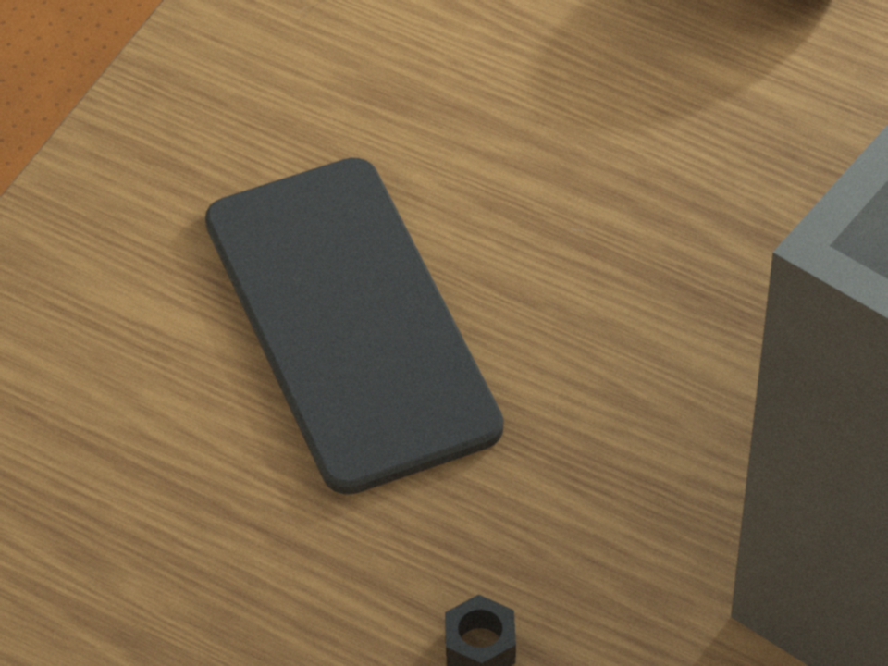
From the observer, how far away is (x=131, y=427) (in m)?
1.24

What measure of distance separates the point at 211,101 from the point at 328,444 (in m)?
0.19

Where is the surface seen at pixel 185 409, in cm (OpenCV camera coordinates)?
(-10.1, 3.0, 124.2)

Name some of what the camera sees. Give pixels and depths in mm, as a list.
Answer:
- phone [352,326]: 1256 mm

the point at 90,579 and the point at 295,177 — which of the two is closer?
the point at 90,579

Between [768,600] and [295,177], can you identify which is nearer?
[768,600]

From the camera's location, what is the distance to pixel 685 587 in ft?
3.91

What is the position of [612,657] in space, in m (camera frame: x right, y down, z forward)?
(0.062, 0.120, 1.173)

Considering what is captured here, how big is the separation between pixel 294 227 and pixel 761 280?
0.623ft

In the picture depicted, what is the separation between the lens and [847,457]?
41.67 inches

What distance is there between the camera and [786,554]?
1.13m

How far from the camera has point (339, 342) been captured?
4.103 ft

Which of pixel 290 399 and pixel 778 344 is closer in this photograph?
pixel 778 344

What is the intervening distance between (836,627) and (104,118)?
15.56 inches

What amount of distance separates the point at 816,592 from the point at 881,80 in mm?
293

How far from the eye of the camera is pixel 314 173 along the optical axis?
1.30m

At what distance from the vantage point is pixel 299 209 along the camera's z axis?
1291mm

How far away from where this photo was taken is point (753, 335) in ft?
4.14
